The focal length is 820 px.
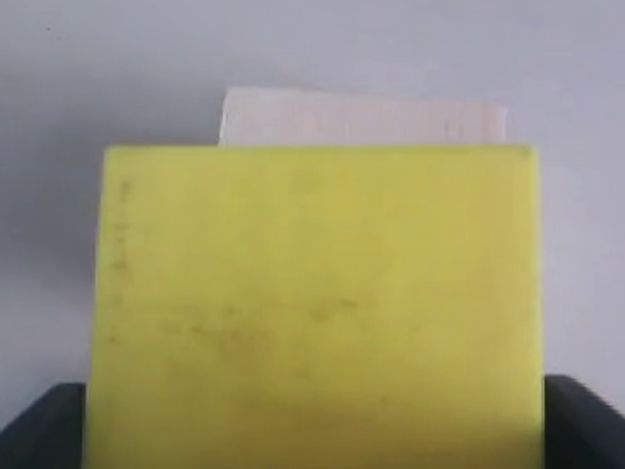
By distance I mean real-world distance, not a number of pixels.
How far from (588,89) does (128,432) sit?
23.0 cm

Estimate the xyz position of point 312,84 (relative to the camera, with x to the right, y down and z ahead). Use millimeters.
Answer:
(0, -56, 308)

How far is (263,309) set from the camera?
0.104m

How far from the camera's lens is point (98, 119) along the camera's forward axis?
0.326 m

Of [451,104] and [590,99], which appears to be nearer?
[451,104]

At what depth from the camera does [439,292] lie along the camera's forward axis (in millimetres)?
102

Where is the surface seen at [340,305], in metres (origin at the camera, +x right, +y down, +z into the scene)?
(0.004, 0.009, 0.103)

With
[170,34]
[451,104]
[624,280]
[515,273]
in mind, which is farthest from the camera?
[170,34]

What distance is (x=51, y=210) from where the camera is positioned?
0.327 meters

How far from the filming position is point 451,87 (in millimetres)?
297

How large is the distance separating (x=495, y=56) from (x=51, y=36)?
0.578ft

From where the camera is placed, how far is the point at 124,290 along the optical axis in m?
0.106

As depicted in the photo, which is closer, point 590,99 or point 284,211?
point 284,211

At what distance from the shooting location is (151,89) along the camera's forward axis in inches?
12.68

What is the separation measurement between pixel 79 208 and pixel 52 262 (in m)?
0.024

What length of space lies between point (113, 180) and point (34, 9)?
25.7cm

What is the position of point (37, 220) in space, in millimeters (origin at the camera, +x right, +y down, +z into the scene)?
(-109, -6, 328)

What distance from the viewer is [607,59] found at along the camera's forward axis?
11.28 inches

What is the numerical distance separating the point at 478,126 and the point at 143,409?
14.1cm

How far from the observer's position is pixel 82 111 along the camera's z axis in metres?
0.327

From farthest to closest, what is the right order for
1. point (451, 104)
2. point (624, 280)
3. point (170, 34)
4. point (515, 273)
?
point (170, 34), point (624, 280), point (451, 104), point (515, 273)

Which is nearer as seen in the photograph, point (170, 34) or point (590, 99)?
point (590, 99)

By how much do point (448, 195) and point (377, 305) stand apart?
16mm
